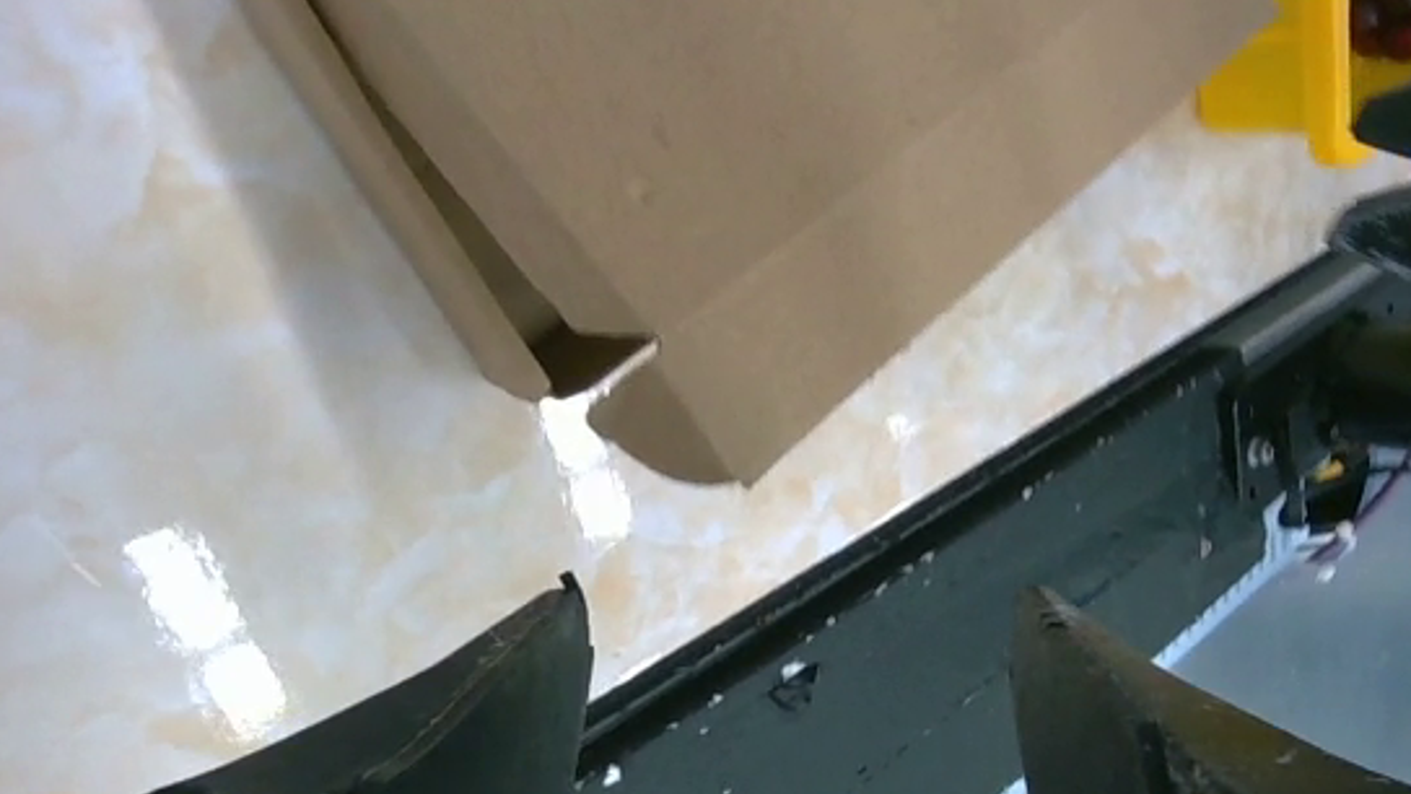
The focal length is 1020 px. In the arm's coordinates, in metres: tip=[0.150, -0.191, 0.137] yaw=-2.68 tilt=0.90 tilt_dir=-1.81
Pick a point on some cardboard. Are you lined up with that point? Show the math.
Cardboard: at (732, 110)
Where the gripper would land, going straight down: (474, 469)
Gap right in the picture ≈ 0.023 m
Gap up in the picture ≈ 0.077 m
Picture right, in the arm's axes = (cos(yaw), sin(yaw)) = (cos(-2.68), sin(-2.68)) = (-0.895, -0.445)
Picture up, in the arm's axes = (-sin(yaw), cos(yaw)) = (0.445, -0.895)
Move = gap right · picture right + gap up · picture up = 0.023 · (-0.895, -0.445) + 0.077 · (0.445, -0.895) = (0.014, -0.079) m
New position = tip + move = (0.150, -0.191) + (0.014, -0.079) = (0.164, -0.270) m
Length of the move = √(0.014² + (-0.079)²) = 0.080 m
Lined up (within 0.02 m)? 0.080 ≥ 0.02, so no
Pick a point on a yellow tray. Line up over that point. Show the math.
Yellow tray: at (1298, 76)
Where the gripper would land, going straight down: (474, 469)
Gap right in the picture ≈ 0.289 m
Gap up in the picture ≈ 0.110 m
Picture right, in the arm's axes = (cos(yaw), sin(yaw)) = (cos(-2.68), sin(-2.68)) = (-0.895, -0.445)
Picture up, in the arm's axes = (-sin(yaw), cos(yaw)) = (0.445, -0.895)
Move = gap right · picture right + gap up · picture up = 0.289 · (-0.895, -0.445) + 0.110 · (0.445, -0.895) = (-0.210, -0.227) m
New position = tip + move = (0.150, -0.191) + (-0.210, -0.227) = (-0.060, -0.418) m
Length of the move = √((-0.210)² + (-0.227)²) = 0.309 m
Lined up before the move (within 0.02 m)? 0.309 ≥ 0.02, so no
